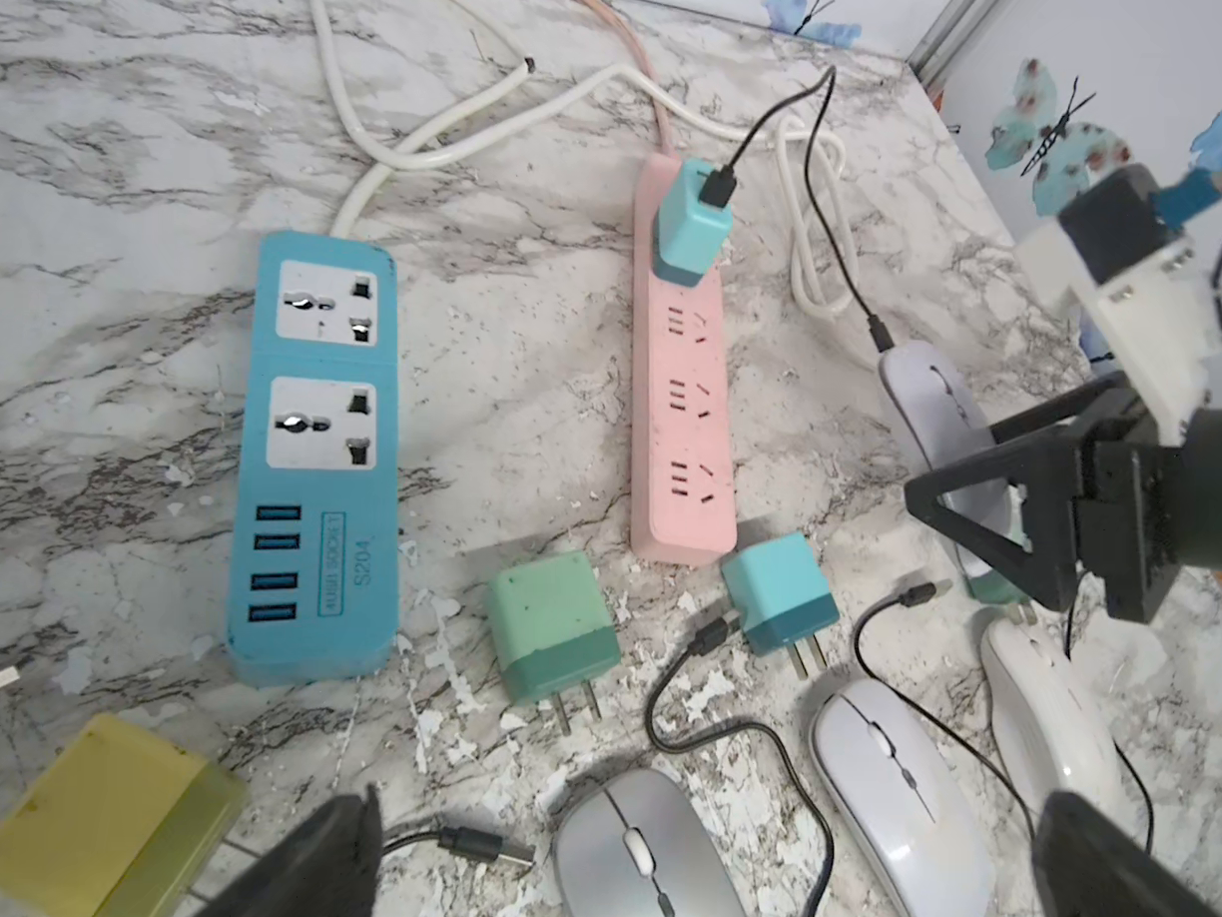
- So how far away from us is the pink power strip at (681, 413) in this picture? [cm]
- 32.1 cm
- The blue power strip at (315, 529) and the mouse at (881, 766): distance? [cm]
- 24.4 cm
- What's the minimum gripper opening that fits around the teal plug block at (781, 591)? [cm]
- 4.3 cm
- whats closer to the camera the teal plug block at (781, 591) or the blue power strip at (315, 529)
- The blue power strip
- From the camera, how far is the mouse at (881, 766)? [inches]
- 11.6 in
